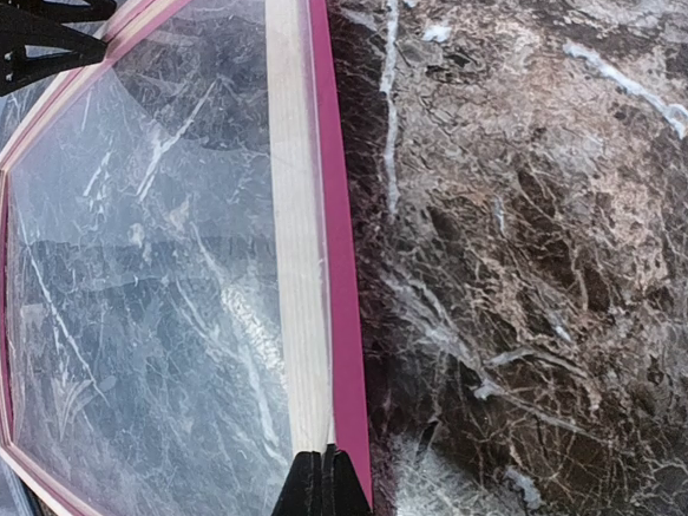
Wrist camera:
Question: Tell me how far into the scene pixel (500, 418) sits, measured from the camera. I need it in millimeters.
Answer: 97 millimeters

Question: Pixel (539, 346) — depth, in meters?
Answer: 0.094 meters

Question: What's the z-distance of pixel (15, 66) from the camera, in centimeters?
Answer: 17.1 centimeters

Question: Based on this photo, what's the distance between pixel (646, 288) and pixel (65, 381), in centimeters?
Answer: 30.9 centimeters

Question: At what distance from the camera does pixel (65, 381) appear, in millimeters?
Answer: 221 millimeters

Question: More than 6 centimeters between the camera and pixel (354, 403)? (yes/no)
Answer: Yes

